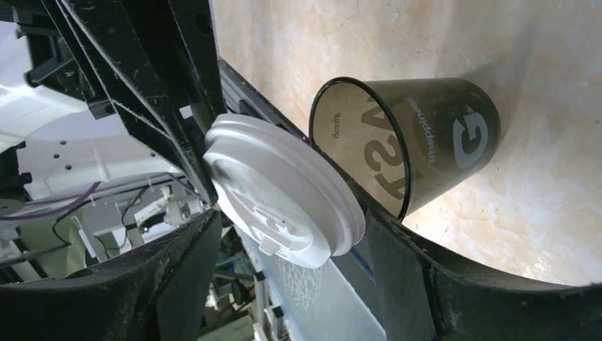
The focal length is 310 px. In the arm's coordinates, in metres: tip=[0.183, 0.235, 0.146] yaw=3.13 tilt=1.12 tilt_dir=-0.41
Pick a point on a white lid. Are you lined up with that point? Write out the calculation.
White lid: pixel (287, 200)
Spot straight below the gripper: (293, 214)
Gap right in the picture ≈ 0.019 m
Gap up in the picture ≈ 0.023 m
Picture right, in the arm's axes = (cos(yaw), sin(yaw)) = (cos(3.13), sin(3.13)) = (-1.000, 0.012)
Picture up, in the arm's axes = (-sin(yaw), cos(yaw)) = (-0.012, -1.000)
Move = gap right × picture right + gap up × picture up = 0.019 × (-1.000, 0.012) + 0.023 × (-0.012, -1.000) = (-0.019, -0.023) m
Goal = tip + move = (0.183, 0.235) + (-0.019, -0.023) = (0.164, 0.212) m
Length of the move = √((-0.019)² + (-0.023)²) = 0.030 m
Lined up (within 0.02 m)? 0.030 ≥ 0.02, so no
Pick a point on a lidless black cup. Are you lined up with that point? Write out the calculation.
Lidless black cup: pixel (406, 133)
Spot straight below the gripper: (293, 214)
Gap right in the picture ≈ 0.021 m
Gap up in the picture ≈ 0.041 m
Picture right, in the arm's axes = (cos(yaw), sin(yaw)) = (cos(3.13), sin(3.13)) = (-1.000, 0.012)
Picture up, in the arm's axes = (-sin(yaw), cos(yaw)) = (-0.012, -1.000)
Move = gap right × picture right + gap up × picture up = 0.021 × (-1.000, 0.012) + 0.041 × (-0.012, -1.000) = (-0.021, -0.041) m
Goal = tip + move = (0.183, 0.235) + (-0.021, -0.041) = (0.162, 0.194) m
Length of the move = √((-0.021)² + (-0.041)²) = 0.046 m
Lined up (within 0.02 m)? 0.046 ≥ 0.02, so no
